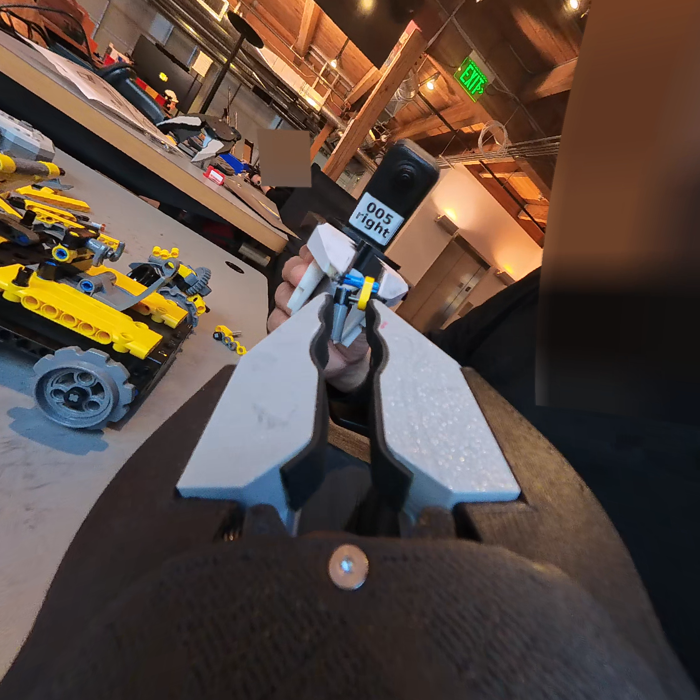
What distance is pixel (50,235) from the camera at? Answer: About 21.4 cm
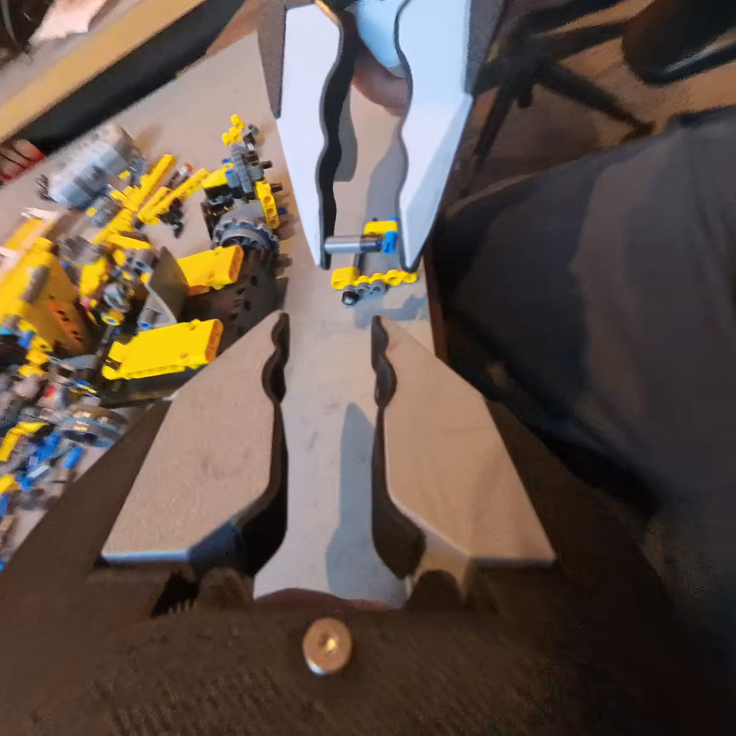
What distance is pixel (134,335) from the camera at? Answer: About 21.4 cm
